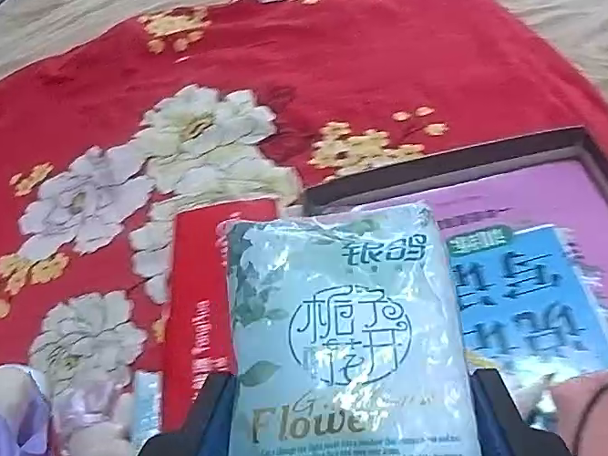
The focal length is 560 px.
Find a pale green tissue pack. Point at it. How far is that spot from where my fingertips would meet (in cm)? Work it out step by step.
Where the fingertips would meet: pixel (360, 392), depth ~ 12.9 cm
Pale green tissue pack: pixel (354, 438), depth ~ 10.0 cm
Forward = object depth - fingertip depth = 10.0 - 12.9 = -2.9 cm
Right of the fingertips ~ -0.2 cm
Down from the fingertips ~ 0.1 cm
Straight-line distance = sqrt(forward**2 + right**2 + down**2) = sqrt((-2.9)**2 + (-0.2)**2 + 0.1**2) = 2.9 cm
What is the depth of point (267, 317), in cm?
11.5
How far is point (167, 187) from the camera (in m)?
0.491
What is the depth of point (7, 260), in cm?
46.6
